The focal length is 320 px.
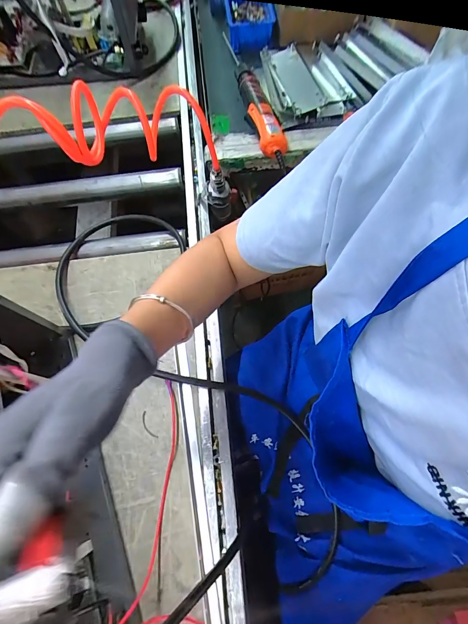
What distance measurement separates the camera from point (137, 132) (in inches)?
27.78

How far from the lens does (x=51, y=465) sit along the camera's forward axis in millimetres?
157

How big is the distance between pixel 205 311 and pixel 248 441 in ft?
0.960

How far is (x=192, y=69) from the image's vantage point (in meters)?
0.706

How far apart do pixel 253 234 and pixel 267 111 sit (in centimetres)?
39.7

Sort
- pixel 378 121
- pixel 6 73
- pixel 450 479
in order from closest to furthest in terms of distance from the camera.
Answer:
pixel 378 121 < pixel 450 479 < pixel 6 73

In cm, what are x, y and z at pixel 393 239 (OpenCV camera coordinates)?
(10.0, -4.6, 20.4)

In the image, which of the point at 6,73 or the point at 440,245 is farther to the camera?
the point at 6,73

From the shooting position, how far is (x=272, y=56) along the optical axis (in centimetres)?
65.8

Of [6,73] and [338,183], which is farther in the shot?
[6,73]

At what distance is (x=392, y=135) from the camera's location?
19.3cm

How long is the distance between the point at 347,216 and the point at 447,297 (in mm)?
87

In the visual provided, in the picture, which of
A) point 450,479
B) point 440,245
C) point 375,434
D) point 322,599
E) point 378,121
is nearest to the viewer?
point 440,245

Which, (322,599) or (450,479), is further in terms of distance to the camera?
(322,599)

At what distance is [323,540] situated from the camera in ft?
1.660

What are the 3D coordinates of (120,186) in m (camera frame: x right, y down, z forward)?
(-0.233, -0.258, 0.664)

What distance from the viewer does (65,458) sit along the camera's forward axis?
16.1 centimetres

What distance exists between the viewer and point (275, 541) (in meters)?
0.553

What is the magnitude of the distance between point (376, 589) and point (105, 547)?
0.407m

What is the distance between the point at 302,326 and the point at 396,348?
0.313 metres

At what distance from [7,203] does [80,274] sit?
26.8 cm

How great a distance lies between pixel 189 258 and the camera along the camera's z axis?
0.330 m

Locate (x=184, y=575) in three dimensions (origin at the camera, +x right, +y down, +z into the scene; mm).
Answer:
(-63, 334, 409)
